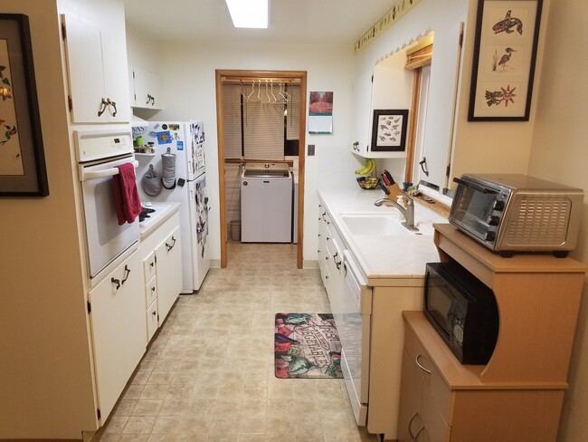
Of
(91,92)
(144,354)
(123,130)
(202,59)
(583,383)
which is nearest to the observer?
(583,383)

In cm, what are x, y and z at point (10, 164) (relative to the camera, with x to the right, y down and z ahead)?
(-113, -22, 164)

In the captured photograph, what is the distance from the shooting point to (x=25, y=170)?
1.65m

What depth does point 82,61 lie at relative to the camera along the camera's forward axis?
1.76m

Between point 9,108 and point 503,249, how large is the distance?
1864 mm

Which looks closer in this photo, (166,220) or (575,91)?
(575,91)

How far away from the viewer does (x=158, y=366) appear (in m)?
2.69

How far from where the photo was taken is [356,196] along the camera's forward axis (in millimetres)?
3770

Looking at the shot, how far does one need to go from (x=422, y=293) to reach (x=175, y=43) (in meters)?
3.39

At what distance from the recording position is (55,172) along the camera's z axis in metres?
1.69

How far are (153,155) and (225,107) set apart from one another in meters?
2.48

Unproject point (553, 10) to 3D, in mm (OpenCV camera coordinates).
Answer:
(984, -799, 1565)

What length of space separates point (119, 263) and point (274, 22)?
6.98ft

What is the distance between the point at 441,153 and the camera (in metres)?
1.91

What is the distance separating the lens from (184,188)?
11.5 feet

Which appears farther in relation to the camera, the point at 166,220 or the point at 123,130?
the point at 166,220

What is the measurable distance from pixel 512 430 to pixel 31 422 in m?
2.09

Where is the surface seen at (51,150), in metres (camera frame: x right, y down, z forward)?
(-0.98, -0.28, 1.67)

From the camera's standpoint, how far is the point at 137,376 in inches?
102

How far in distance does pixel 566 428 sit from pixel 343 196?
259cm

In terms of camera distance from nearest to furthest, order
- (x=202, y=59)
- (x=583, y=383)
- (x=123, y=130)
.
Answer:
1. (x=583, y=383)
2. (x=123, y=130)
3. (x=202, y=59)

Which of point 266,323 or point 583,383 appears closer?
point 583,383

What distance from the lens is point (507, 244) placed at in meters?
1.32
